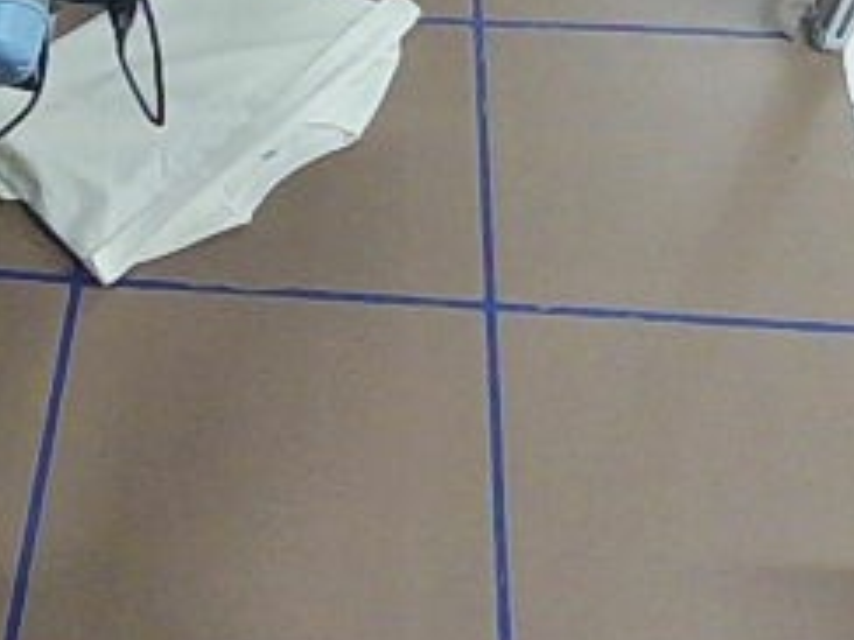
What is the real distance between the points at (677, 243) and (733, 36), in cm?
31.6
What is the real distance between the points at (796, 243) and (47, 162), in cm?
74.8
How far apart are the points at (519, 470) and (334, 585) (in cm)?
19.9
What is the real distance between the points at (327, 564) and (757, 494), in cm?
38.1
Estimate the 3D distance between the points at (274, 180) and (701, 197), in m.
0.434
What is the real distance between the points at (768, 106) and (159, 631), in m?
0.865
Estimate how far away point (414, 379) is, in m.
1.187
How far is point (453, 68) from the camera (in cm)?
141.6
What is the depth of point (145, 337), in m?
1.213
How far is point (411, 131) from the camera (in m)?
1.364
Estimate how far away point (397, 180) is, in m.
1.322
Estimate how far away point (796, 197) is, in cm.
131.0
